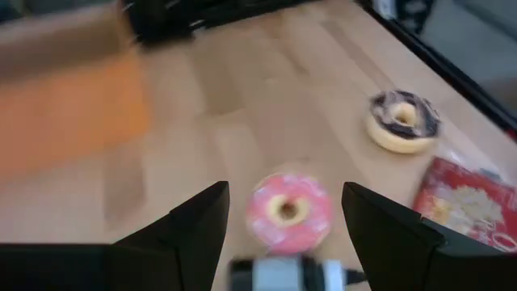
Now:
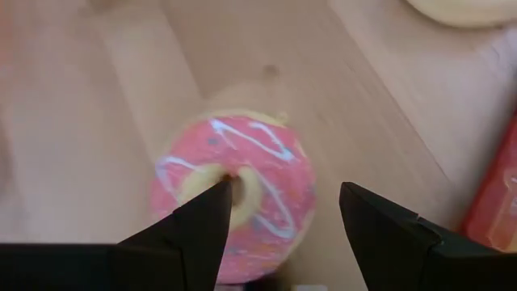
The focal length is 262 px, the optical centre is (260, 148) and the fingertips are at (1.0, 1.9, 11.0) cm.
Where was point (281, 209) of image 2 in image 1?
[318, 219]
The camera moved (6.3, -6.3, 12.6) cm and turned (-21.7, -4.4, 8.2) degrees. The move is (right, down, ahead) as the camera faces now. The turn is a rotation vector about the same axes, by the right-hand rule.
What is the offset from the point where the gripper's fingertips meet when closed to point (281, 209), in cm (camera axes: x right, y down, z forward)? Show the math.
Match in image 1: (318, 219)
Lens distortion: small
With the camera's turn undone = (318, 219) rotated by (21.7, 4.4, -8.2) degrees = (341, 108)
Disparity in y = 108 − 209 = -101 px
Pixels from centre = 108 − 148 = -40 px
Depth = (focal length × move down − pixels from centre × move ahead) ÷ disparity = (262 × (-6.3) − (-40) × 12.6) ÷ (-101) = (-1650.6 − (-504)) ÷ (-101) = -1146.6 ÷ (-101) = 11.4 cm
Right of the camera = (x − centre x) × depth ÷ focal length = (281 − 260) × 11.4 ÷ 262 = 0.9 cm
Down from the camera = (y − centre y) × depth ÷ focal length = (209 − 148) × 11.4 ÷ 262 = 2.7 cm
Offset = (right, down, depth) − fingertips = (0.9, 2.7, 11.4) − (1.0, 1.9, 11.0) = (-0.1, 0.8, 0.4) cm
Is that point where the fingertips would close? yes
